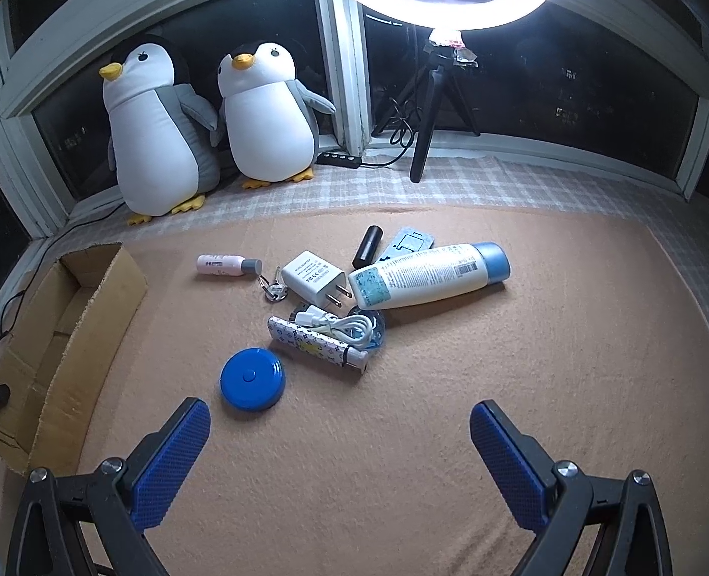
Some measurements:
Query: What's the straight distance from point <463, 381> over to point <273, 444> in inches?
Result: 6 inches
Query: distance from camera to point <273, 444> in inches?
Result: 7 inches
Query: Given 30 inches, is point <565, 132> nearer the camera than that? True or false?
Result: true
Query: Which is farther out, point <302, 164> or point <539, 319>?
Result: point <302, 164>
